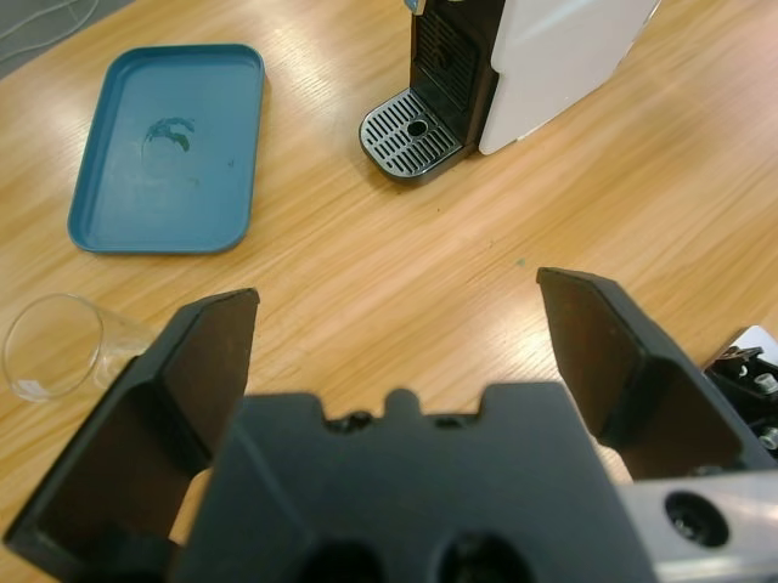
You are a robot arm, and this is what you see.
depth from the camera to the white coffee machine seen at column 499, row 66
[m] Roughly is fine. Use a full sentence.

Measured from the camera, the white coffee machine seen at column 499, row 66 is 0.25 metres away.

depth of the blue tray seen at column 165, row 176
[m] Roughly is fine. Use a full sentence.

Measured from the camera, the blue tray seen at column 165, row 176 is 0.35 metres away.

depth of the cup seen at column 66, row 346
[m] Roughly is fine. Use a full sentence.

Measured from the camera, the cup seen at column 66, row 346 is 0.32 metres away.

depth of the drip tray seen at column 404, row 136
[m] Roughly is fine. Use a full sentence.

Measured from the camera, the drip tray seen at column 404, row 136 is 0.34 metres away.

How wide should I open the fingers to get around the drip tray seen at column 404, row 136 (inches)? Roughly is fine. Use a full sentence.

The span of the drip tray seen at column 404, row 136 from edge to edge is 3 inches.

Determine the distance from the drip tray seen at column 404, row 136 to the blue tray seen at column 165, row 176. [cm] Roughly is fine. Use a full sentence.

The actual distance between the drip tray seen at column 404, row 136 and the blue tray seen at column 165, row 176 is close to 24 centimetres.

